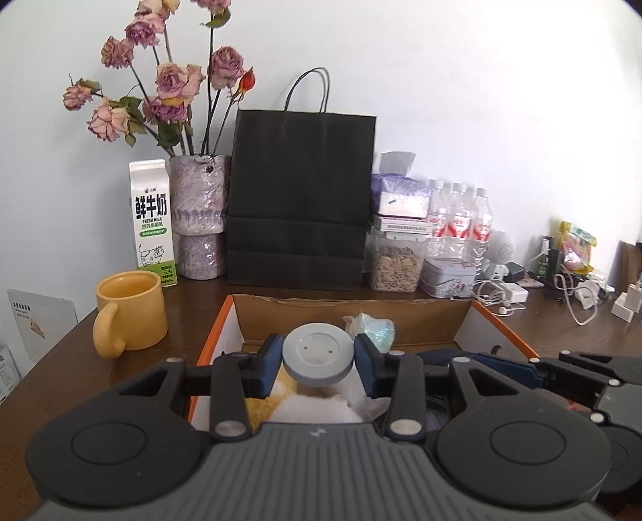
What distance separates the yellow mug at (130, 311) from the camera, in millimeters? 304 millimeters
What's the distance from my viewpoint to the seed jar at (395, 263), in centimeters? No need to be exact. 55 centimeters
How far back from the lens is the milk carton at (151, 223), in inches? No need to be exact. 18 inches
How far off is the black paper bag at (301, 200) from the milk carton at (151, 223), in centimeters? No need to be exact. 27 centimeters
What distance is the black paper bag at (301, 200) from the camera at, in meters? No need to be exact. 0.52 meters
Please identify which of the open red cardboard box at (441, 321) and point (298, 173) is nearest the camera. the open red cardboard box at (441, 321)
